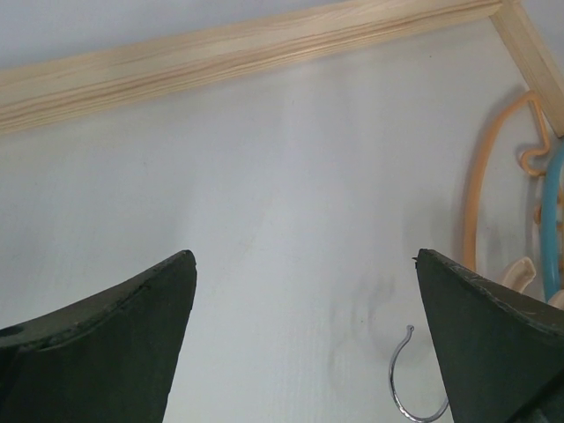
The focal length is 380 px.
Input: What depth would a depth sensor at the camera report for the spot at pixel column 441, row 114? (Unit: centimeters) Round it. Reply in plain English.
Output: Measured from the camera, the spot at pixel column 441, row 114 is 31 centimeters away.
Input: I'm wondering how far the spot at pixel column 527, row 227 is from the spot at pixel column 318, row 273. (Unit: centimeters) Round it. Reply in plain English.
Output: distance from the spot at pixel column 318, row 273 to the spot at pixel column 527, row 227 is roughly 18 centimeters
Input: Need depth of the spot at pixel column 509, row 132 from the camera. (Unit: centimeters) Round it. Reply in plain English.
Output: The distance from the camera to the spot at pixel column 509, row 132 comes out to 31 centimeters.
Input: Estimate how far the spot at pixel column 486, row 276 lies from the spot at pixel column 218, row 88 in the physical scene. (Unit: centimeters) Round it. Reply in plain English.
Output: The distance separating the spot at pixel column 218, row 88 and the spot at pixel column 486, row 276 is roughly 24 centimeters.
